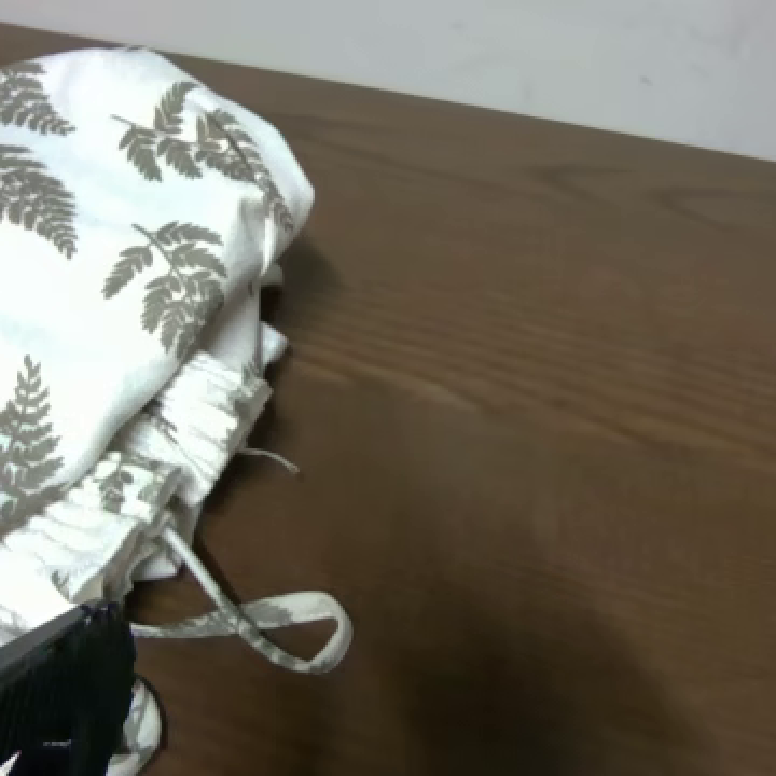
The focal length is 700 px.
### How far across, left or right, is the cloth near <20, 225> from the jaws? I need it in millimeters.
left 151 mm

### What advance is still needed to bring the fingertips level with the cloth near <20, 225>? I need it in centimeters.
about 17.2 cm

